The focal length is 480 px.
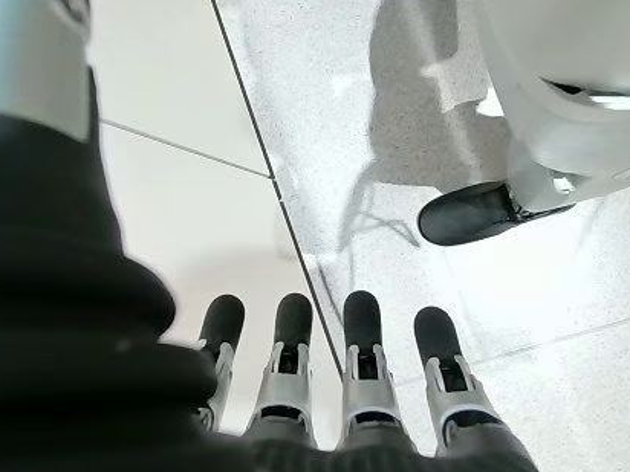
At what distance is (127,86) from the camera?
31.6 centimetres

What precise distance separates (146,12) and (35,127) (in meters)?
0.373

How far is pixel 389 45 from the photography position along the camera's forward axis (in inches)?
23.90

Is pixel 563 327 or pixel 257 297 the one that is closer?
pixel 257 297

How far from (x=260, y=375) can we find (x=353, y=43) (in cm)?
44.6

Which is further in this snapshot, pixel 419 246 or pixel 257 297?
pixel 419 246

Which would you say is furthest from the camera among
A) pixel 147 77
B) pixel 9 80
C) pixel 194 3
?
pixel 194 3

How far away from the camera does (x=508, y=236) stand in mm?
582

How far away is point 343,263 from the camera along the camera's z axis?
1.991ft

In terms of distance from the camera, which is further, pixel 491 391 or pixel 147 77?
pixel 491 391

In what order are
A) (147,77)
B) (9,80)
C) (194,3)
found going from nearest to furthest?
1. (9,80)
2. (147,77)
3. (194,3)

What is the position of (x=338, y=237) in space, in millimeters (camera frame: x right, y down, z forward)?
(30, 2, 609)

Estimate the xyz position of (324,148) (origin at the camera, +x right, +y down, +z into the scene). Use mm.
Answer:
(13, -114, 616)

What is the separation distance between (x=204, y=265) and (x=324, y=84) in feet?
1.219

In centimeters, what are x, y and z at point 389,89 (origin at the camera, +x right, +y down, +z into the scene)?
(9.5, -18.8, 60.6)

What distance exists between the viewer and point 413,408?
1.937ft

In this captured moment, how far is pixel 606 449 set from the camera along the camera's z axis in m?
0.554

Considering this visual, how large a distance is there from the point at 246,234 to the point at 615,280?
432 mm

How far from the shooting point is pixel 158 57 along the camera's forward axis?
0.376 m

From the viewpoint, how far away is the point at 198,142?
393mm

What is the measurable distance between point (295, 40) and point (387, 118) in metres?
0.161

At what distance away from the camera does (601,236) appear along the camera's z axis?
0.568 meters

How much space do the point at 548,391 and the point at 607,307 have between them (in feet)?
0.386
